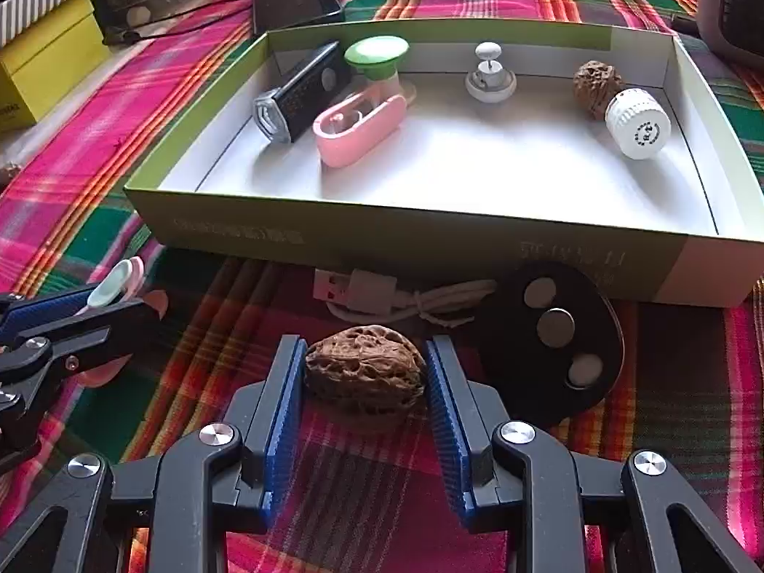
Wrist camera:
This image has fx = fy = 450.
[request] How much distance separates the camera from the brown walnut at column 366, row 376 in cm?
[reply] 10.6 cm
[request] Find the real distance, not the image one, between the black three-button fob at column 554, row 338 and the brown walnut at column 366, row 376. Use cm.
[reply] 5.2 cm
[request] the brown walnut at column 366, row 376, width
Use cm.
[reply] 2.9 cm
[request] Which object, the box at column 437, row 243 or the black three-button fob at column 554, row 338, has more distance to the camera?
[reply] the box
